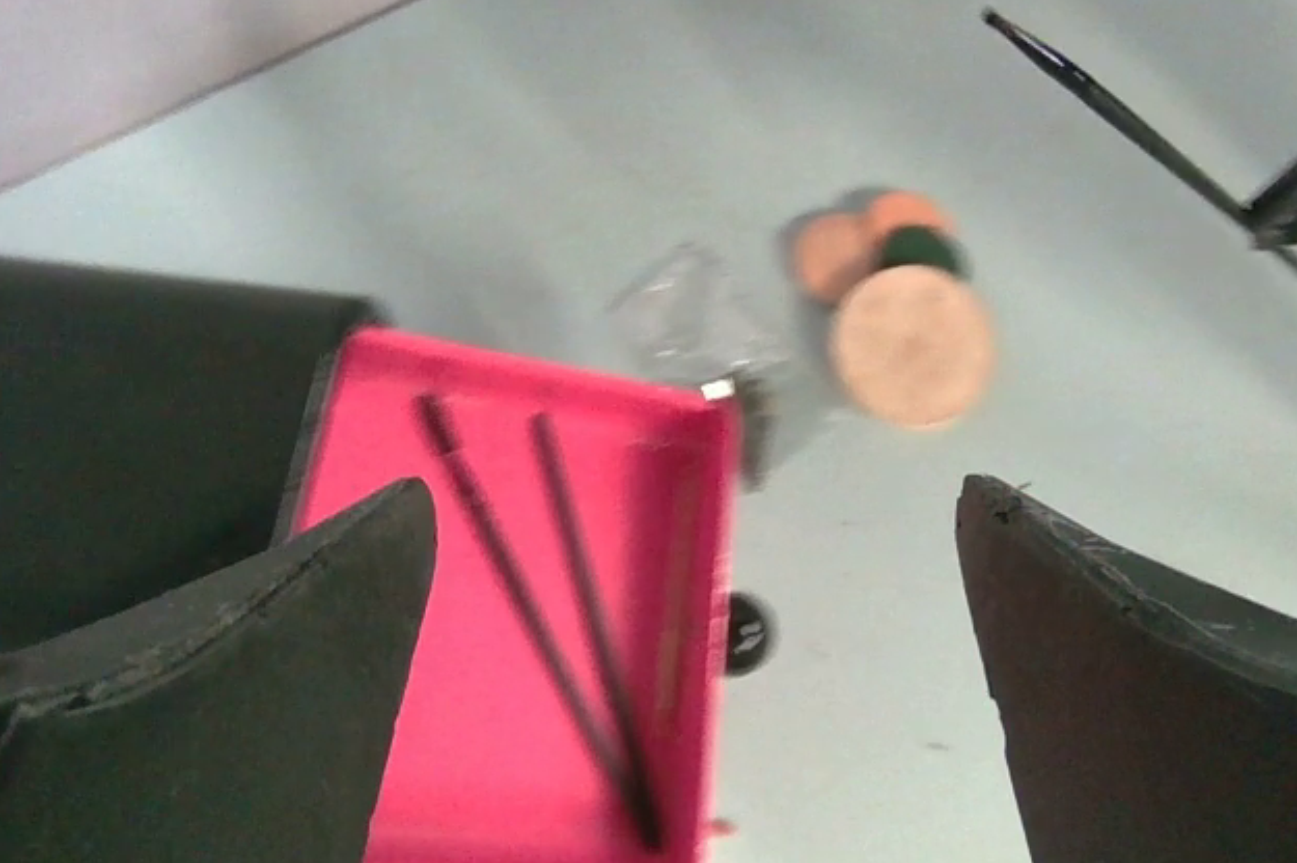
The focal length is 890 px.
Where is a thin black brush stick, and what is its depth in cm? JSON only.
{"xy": [548, 453], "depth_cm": 34.2}
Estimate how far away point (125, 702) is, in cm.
6.9
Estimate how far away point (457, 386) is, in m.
0.335
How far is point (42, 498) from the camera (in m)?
0.258
